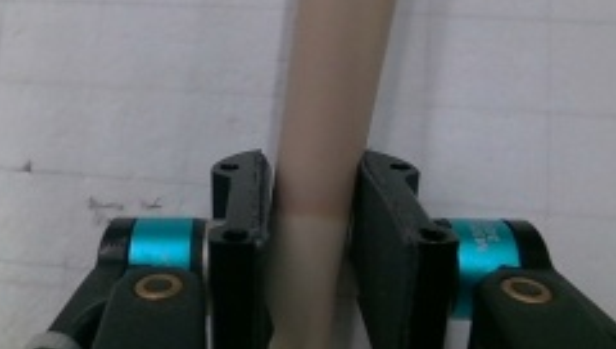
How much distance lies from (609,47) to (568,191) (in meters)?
0.031

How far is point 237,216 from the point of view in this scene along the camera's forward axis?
75mm

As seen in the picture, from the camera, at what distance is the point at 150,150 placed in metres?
0.114

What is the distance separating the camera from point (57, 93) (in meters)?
0.116

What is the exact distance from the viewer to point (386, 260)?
0.260 feet

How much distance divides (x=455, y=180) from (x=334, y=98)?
0.035 metres

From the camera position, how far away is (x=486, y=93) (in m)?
0.116

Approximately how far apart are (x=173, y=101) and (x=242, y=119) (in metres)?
0.015

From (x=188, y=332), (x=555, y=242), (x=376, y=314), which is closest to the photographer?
(x=188, y=332)

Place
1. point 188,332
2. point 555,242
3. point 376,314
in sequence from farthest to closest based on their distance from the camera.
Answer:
point 555,242
point 376,314
point 188,332

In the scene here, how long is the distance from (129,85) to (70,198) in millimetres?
27

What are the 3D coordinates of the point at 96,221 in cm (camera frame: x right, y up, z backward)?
(-4.4, -1.0, -11.2)

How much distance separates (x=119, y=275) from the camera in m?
0.072

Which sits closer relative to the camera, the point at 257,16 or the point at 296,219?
the point at 296,219

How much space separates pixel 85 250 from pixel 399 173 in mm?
65

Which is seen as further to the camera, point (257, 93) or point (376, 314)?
point (257, 93)

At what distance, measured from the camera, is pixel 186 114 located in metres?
0.115

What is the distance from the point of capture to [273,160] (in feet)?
0.369

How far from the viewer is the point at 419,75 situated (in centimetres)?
11.6

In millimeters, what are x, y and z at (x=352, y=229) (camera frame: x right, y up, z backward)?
(7, -9, -96)

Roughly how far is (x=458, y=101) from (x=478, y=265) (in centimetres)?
4.8

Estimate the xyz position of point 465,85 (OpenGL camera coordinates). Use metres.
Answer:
(0.032, 0.018, -0.116)

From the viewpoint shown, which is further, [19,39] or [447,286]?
[19,39]
